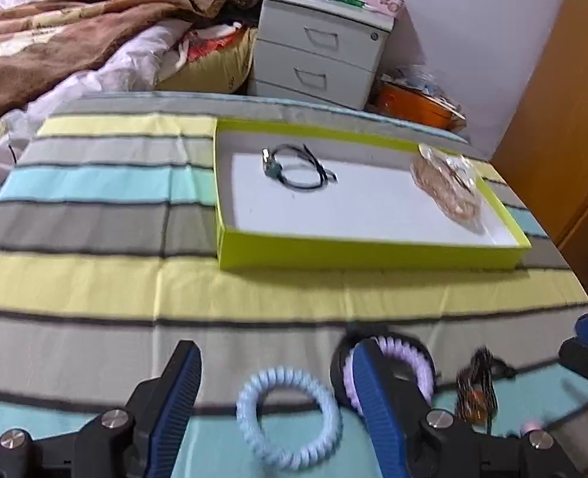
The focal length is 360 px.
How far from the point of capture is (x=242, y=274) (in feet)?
0.74

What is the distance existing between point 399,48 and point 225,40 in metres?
0.74

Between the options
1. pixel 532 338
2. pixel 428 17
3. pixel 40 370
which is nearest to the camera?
pixel 40 370

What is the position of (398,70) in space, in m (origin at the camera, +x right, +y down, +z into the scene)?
(0.427, -0.681, 1.310)

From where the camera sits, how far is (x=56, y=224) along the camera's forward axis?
21.8 cm

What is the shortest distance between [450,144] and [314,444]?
0.46 metres

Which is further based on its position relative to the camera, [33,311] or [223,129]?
[223,129]

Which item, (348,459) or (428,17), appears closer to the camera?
(348,459)

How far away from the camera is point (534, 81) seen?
43.87 inches

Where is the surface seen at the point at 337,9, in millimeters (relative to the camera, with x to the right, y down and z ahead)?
(133, -669, 898)

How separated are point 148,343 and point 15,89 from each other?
0.55 meters

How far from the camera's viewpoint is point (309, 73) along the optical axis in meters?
1.04

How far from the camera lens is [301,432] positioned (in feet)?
0.54

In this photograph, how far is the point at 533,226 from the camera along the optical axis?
0.38 m

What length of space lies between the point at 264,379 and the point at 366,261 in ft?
0.36

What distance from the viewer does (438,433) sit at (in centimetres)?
7.1

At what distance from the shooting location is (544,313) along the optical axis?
27.3 centimetres

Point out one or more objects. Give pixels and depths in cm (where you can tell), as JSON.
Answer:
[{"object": "light blue spiral band", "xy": [290, 418]}, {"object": "lime-green tray", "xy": [369, 255], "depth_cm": 24.0}, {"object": "table", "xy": [74, 285], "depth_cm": 18.9}, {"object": "black cord bracelet", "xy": [301, 170]}, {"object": "purple spiral band", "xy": [422, 368]}]
